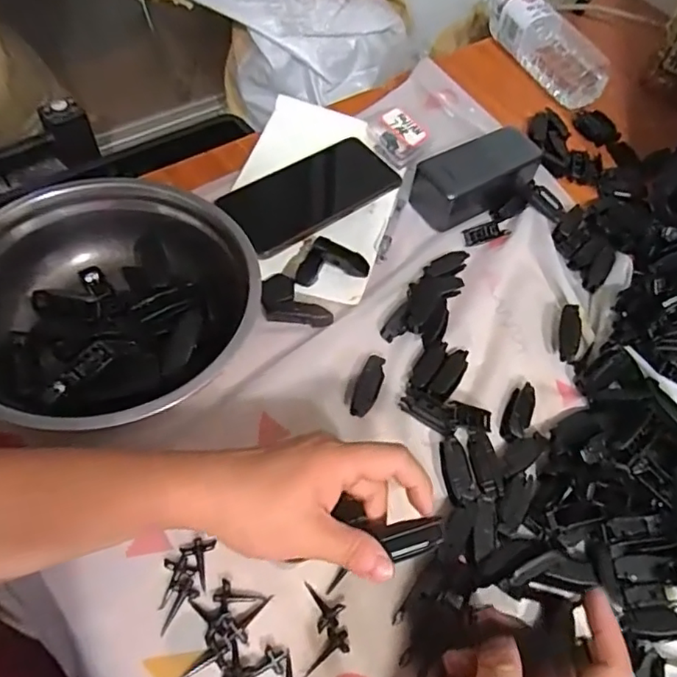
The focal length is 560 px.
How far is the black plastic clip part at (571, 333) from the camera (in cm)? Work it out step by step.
Edges: (569, 304), (569, 362)
Physical size ≈ 5.2 cm
Size in the image = 362 - 304 = 58 px
Distance = focal length * physical size / size in the image = 560 * 5.2 / 58 = 50.2 cm
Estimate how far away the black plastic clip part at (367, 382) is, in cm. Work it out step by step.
Edges: (378, 355), (355, 416)
Physical size ≈ 5.1 cm
Size in the image = sqrt((378 - 355)^2 + (416 - 355)^2) = 65 px
Distance = focal length * physical size / size in the image = 560 * 5.1 / 65 = 43.9 cm
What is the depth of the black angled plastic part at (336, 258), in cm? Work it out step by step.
Edges: (296, 269), (369, 268)
Physical size ≈ 6.4 cm
Size in the image = sqrt((369 - 296)^2 + (269 - 268)^2) = 73 px
Distance = focal length * physical size / size in the image = 560 * 6.4 / 73 = 49.1 cm
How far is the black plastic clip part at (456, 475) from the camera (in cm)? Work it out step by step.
Edges: (446, 439), (465, 503)
Physical size ≈ 5.0 cm
Size in the image = sqrt((465 - 446)^2 + (503 - 439)^2) = 67 px
Distance = focal length * physical size / size in the image = 560 * 5.0 / 67 = 41.8 cm
